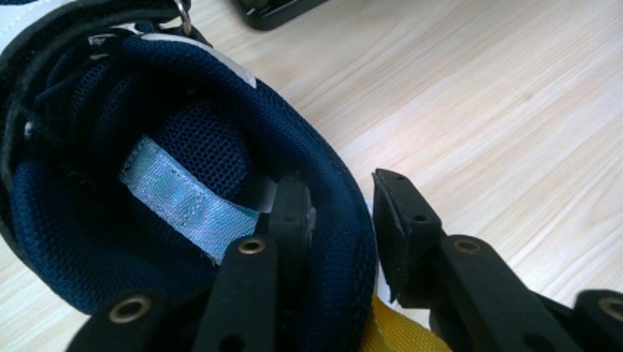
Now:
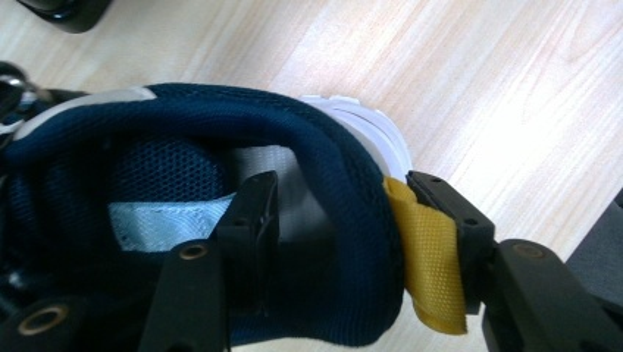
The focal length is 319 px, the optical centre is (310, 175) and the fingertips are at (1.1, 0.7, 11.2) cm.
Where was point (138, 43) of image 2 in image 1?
[294, 54]
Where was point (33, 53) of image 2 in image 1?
[214, 33]
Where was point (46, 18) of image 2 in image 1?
[241, 13]
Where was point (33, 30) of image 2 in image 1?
[223, 19]
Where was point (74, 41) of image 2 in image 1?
[247, 36]
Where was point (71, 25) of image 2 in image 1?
[251, 23]
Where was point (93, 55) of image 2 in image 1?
[257, 49]
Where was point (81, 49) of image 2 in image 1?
[250, 42]
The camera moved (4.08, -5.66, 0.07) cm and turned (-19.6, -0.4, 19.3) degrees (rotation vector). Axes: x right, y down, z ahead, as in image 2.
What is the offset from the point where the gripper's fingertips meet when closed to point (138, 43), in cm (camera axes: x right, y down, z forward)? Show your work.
Match in image 1: (294, 54)
Lens distortion: small
Corrected for the turn = (294, 54) rotated by (19.6, 0.4, -19.3) degrees = (224, -78)
Disparity in y = -78 - 43 = -121 px
Pixels from centre = -78 - 175 = -253 px
Depth = (focal length * move down - pixels from centre * move ahead) / disparity = (319 * (-5.66) - (-253) * 0.07) / (-121) = (-1805.54 - (-17.71)) / (-121) = -1787.83 / (-121) = 14.8 cm
Right of the camera = (x - centre x) * depth / focal length = (138 - 310) * 14.8 / 319 = -8.0 cm
Down from the camera = (y - centre y) * depth / focal length = (43 - 175) * 14.8 / 319 = -6.1 cm
From the fingertips = (right, down, depth) - fingertips = (-8.0, -6.1, 14.8) - (1.1, 0.7, 11.2) = (-9.1, -6.8, 3.6) cm
Between the fingers? no
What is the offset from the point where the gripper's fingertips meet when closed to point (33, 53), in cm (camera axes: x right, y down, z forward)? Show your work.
Match in image 1: (214, 33)
Lens distortion: small
Corrected for the turn = (214, 33) rotated by (19.6, 0.4, -19.3) degrees = (123, -71)
Disparity in y = -71 - 53 = -124 px
Pixels from centre = -71 - 175 = -246 px
Depth = (focal length * move down - pixels from centre * move ahead) / disparity = (319 * (-5.66) - (-246) * 0.07) / (-124) = (-1805.54 - (-17.22)) / (-124) = -1788.32 / (-124) = 14.4 cm
Right of the camera = (x - centre x) * depth / focal length = (33 - 310) * 14.4 / 319 = -12.5 cm
Down from the camera = (y - centre y) * depth / focal length = (53 - 175) * 14.4 / 319 = -5.5 cm
From the fingertips = (right, down, depth) - fingertips = (-12.5, -5.5, 14.4) - (1.1, 0.7, 11.2) = (-13.6, -6.2, 3.2) cm
Between the fingers? no
